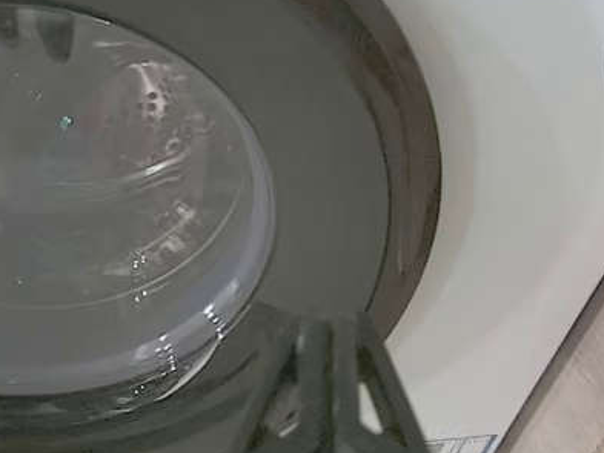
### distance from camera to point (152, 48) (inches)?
16.7

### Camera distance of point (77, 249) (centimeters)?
52.2

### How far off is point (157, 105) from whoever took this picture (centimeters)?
46.0

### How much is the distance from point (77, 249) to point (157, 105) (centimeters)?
12.7

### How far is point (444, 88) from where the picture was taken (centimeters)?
47.4

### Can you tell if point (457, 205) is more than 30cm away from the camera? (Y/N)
Y

